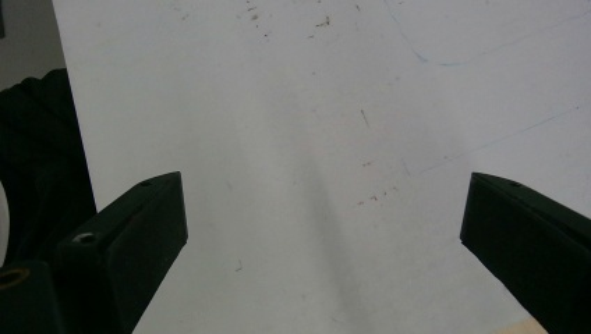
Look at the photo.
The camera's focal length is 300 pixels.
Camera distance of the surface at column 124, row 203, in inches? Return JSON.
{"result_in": 2.9}

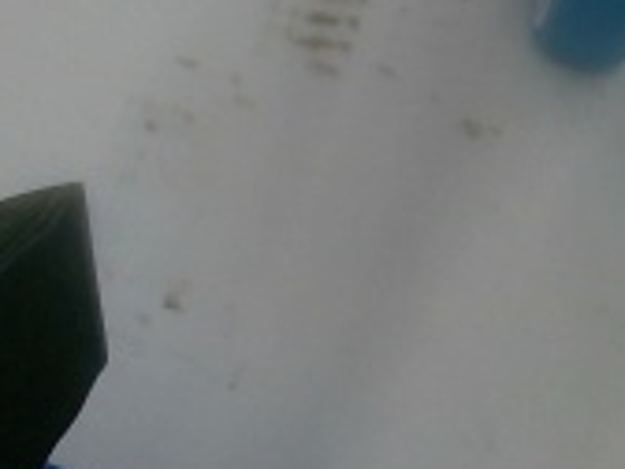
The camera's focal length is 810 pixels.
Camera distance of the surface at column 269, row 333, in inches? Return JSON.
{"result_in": 13.2}

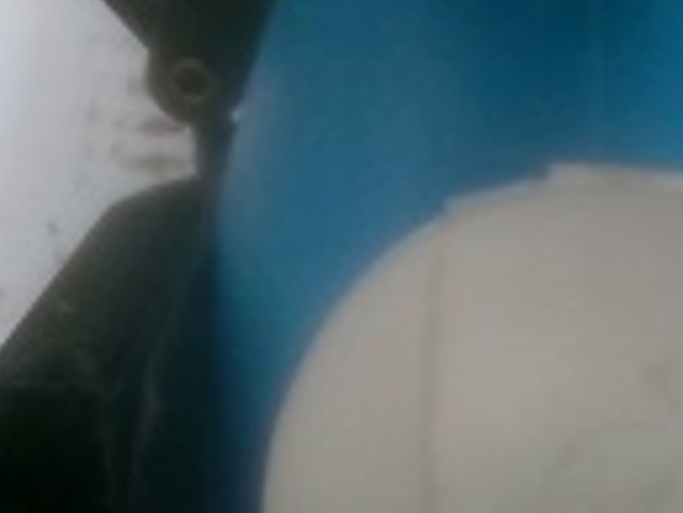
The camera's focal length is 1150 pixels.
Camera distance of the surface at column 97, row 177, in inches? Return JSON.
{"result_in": 13.7}

